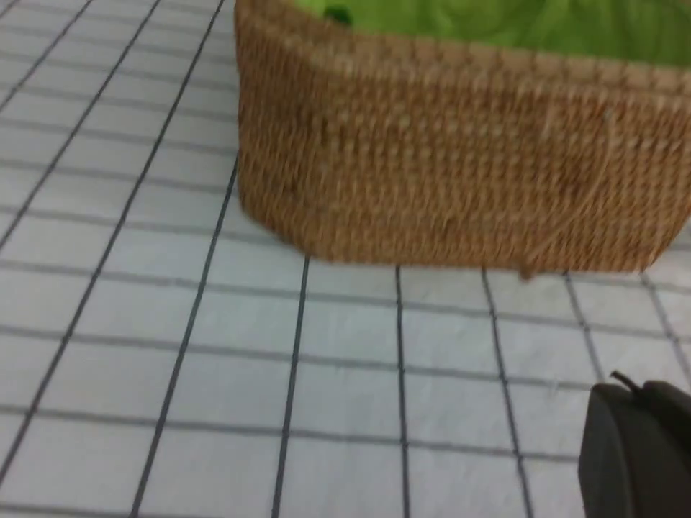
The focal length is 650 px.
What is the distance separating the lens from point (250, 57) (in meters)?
0.29

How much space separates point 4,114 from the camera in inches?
15.44

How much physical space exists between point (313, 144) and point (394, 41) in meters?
0.06

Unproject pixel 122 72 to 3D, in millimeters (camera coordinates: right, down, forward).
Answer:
(-148, -125, 445)

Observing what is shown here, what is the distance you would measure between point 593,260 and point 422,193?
11.4 cm

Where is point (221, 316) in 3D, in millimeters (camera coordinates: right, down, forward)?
(-56, 26, 298)

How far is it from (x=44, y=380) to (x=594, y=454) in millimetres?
223

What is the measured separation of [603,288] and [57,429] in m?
0.27

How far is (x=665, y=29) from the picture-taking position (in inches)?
14.85

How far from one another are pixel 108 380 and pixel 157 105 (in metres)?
0.21

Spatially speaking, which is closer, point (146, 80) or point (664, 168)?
point (664, 168)

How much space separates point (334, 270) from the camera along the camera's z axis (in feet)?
1.08

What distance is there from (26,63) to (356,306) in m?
0.29

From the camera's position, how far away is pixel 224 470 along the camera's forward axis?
0.794ft

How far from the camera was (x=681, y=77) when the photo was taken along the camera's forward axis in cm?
28.5

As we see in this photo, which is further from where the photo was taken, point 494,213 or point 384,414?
point 494,213

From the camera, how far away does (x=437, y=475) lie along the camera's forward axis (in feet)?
0.82

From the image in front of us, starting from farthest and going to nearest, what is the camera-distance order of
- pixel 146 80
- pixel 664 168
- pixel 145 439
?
pixel 146 80
pixel 664 168
pixel 145 439

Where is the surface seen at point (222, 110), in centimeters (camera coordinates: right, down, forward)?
(-8.0, -9.6, 42.7)

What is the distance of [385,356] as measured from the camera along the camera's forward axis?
0.29 metres

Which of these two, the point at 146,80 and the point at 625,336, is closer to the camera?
the point at 625,336

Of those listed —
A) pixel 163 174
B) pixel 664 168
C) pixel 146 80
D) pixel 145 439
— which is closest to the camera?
pixel 145 439

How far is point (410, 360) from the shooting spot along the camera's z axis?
29.3 centimetres
